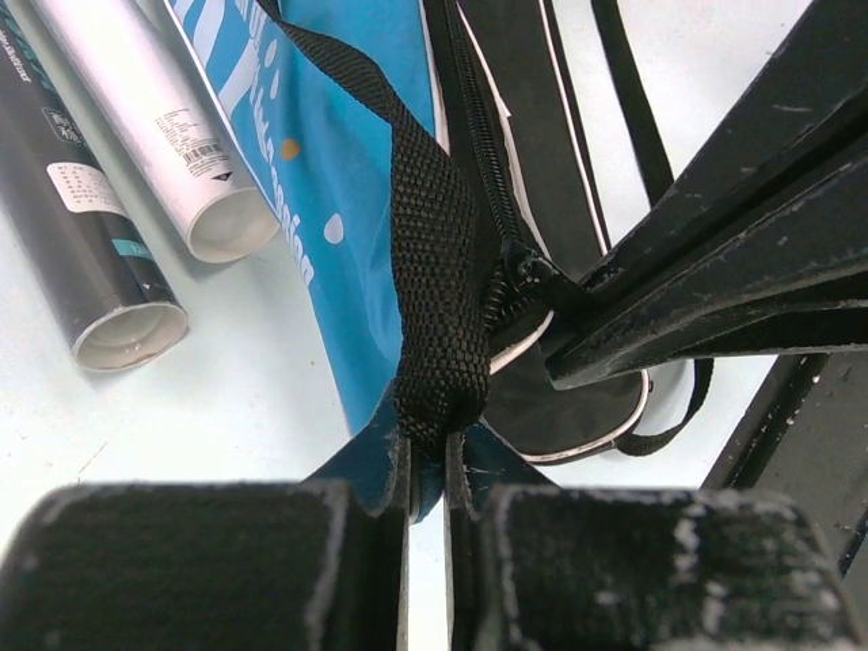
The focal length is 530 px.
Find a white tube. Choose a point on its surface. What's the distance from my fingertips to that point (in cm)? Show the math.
Where the fingertips would meet: at (431, 392), depth ~ 14.9 cm
White tube: at (176, 139), depth ~ 32.3 cm
Ahead = object depth - fingertip depth = 32.3 - 14.9 = 17.4 cm
Right of the fingertips ~ -15.9 cm
Down from the fingertips ~ -13.5 cm
Total distance = sqrt(ahead**2 + right**2 + down**2) = sqrt(17.4**2 + (-15.9)**2 + (-13.5)**2) = 27.2 cm
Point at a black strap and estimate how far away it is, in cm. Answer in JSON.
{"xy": [441, 380], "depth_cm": 9.7}
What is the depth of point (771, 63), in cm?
7.6
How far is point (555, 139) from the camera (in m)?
0.348
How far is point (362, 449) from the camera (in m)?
0.095
